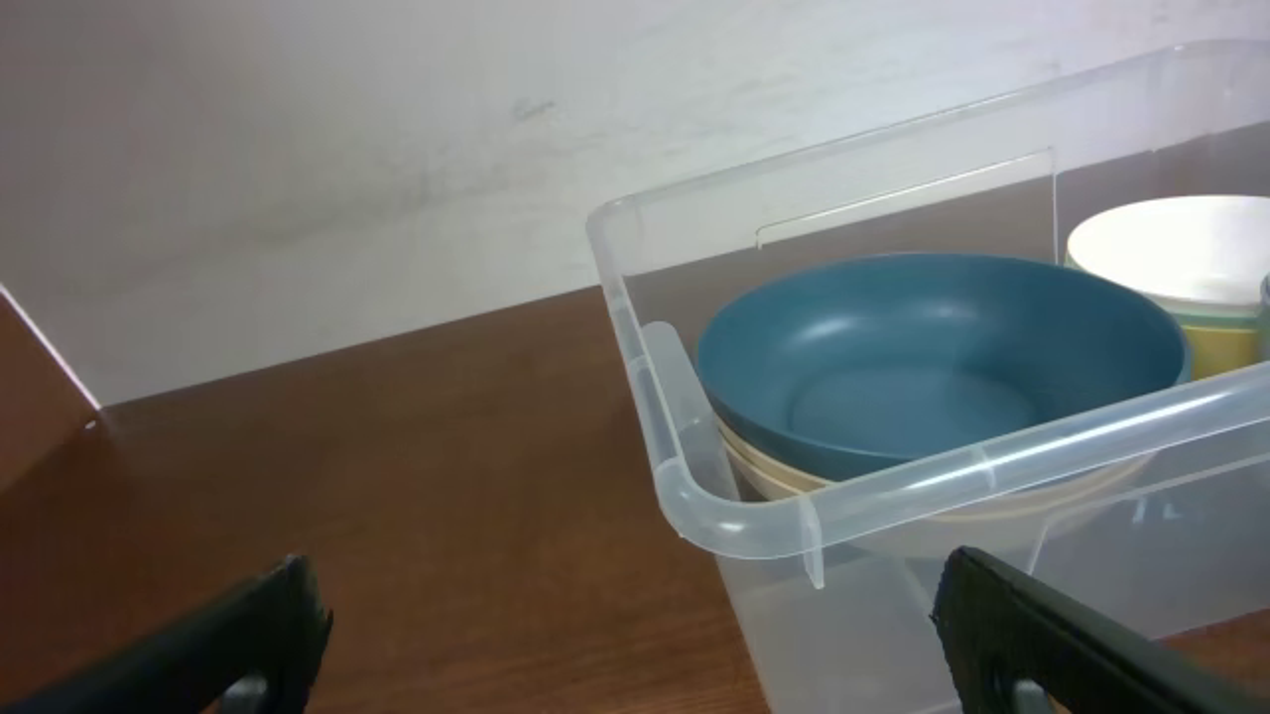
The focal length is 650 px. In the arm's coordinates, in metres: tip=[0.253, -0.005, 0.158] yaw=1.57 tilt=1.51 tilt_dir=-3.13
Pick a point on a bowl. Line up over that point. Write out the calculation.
Bowl: pixel (888, 357)
Going straight down, the gripper lands: below the image
Offset right in the image: about 0.116 m
Offset up in the image: about 0.253 m
Image right, in the arm's axes = (cos(yaw), sin(yaw)) = (cos(1.57), sin(1.57)) = (0.001, 1.000)
Image up, in the arm's axes = (-sin(yaw), cos(yaw)) = (-1.000, 0.001)
Move = offset right * image right + offset up * image up = 0.116 * (0.001, 1.000) + 0.253 * (-1.000, 0.001) = (-0.253, 0.116) m
New position = tip + move = (0.253, -0.005) + (-0.253, 0.116) = (0.000, 0.111) m
Distance to move = sqrt((-0.253)^2 + 0.116^2) = 0.278 m
Lined up before moving (within 0.02 m)? 0.278 >= 0.02, so no
